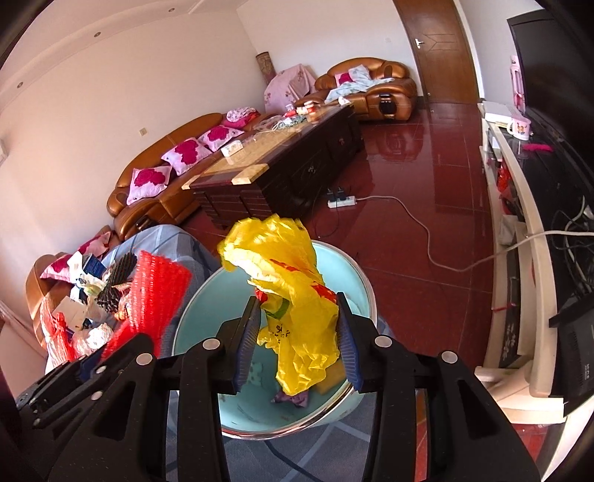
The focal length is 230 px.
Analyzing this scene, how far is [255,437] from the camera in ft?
0.39

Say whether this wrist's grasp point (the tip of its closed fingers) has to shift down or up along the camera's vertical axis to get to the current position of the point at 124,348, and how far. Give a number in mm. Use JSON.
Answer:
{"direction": "down", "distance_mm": 28}

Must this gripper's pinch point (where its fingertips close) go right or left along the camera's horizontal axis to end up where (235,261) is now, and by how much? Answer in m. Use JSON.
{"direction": "left", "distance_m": 0.033}

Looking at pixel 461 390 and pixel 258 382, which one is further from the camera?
pixel 258 382

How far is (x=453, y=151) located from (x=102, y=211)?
140.64 inches

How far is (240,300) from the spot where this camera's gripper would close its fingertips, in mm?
193

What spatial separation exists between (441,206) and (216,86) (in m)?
3.50

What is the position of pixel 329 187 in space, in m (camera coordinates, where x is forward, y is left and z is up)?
(1.488, -0.235, 0.373)

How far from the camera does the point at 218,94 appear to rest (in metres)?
2.86

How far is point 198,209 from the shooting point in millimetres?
2093

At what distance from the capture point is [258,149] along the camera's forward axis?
52.10 inches

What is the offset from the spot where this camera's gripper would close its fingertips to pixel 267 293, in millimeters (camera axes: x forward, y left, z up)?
(-16, 15, 11)

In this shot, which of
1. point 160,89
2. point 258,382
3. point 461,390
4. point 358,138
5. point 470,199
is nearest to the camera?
point 461,390

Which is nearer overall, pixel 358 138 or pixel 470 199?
pixel 470 199

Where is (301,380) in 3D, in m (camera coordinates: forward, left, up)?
(0.103, -0.004, -0.071)

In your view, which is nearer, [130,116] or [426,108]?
[130,116]

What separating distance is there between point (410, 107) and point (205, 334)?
103.03 inches

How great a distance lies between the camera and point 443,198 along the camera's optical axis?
3.461 ft

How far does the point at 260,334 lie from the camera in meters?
0.11

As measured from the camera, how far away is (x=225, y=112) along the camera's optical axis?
2.99 meters

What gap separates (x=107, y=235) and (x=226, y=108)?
8.227ft

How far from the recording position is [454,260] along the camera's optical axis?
77.2 cm

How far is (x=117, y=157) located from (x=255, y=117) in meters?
1.85

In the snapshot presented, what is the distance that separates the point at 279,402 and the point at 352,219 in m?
1.03

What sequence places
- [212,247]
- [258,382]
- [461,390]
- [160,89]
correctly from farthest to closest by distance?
[160,89] > [212,247] > [258,382] > [461,390]

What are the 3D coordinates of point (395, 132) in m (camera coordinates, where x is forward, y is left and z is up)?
(1.908, -0.994, 1.085)

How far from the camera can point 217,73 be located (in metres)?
2.76
